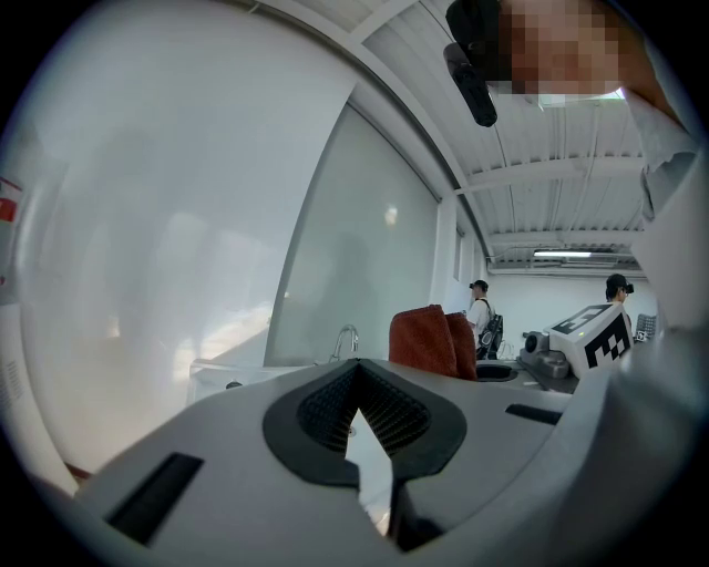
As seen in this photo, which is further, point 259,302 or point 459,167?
point 459,167

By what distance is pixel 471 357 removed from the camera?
0.123 meters

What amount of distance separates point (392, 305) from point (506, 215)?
2.880 metres

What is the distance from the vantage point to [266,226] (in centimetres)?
53.6

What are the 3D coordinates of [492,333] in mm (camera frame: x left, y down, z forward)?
(-1626, 637, 1615)

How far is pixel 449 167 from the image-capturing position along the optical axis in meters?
1.683

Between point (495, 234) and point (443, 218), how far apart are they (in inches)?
81.37

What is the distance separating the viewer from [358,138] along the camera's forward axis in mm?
1027

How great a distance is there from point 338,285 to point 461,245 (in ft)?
8.848

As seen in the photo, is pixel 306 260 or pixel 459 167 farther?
pixel 459 167

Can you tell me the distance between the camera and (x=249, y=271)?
1.657 feet

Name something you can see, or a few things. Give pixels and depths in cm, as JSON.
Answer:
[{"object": "cloth", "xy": [433, 341], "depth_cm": 13.0}, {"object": "person", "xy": [482, 317], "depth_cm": 177.2}]

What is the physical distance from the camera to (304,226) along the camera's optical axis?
790 mm

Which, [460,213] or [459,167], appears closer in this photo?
[459,167]

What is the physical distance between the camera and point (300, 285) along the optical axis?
2.576 feet

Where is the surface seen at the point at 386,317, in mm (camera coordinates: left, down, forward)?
(-228, 277, 1228)

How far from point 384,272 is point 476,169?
1980mm

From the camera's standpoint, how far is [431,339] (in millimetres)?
131
